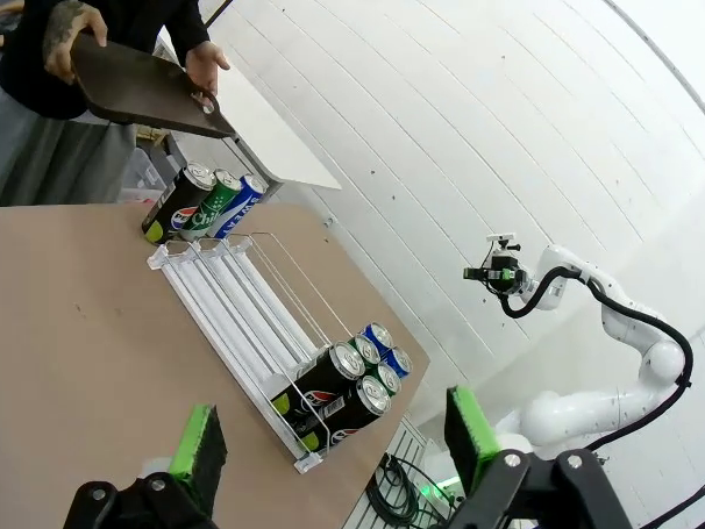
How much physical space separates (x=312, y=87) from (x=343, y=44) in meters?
0.32

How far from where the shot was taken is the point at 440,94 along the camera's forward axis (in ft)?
6.78

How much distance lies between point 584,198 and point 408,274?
39.08 inches

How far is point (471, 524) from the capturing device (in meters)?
0.08

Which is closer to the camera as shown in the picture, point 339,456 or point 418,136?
point 339,456

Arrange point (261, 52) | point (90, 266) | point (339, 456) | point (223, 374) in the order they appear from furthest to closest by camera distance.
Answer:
point (261, 52)
point (339, 456)
point (223, 374)
point (90, 266)

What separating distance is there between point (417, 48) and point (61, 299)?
219.3 cm

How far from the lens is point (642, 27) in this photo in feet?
5.37

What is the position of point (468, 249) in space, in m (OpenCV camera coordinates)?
(0.583, -0.078, 2.067)

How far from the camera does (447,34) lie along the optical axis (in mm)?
2022

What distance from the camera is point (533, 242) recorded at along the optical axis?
1.96 meters

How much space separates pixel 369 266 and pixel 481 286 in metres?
0.60

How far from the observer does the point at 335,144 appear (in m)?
2.27

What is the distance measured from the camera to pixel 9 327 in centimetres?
33.2

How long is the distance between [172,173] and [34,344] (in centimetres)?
237.4

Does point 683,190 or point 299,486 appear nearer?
point 299,486

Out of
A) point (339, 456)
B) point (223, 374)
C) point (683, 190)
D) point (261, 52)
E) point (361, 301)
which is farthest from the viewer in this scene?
point (261, 52)

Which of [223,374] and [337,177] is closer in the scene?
[223,374]

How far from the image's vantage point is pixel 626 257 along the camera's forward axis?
1.78 metres

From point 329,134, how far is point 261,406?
6.431 feet

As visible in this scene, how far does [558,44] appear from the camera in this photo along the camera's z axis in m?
1.82

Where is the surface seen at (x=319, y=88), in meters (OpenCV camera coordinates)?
(-0.188, -1.019, 2.294)

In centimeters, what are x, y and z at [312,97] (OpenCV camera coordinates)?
(-23.0, -97.4, 231.0)
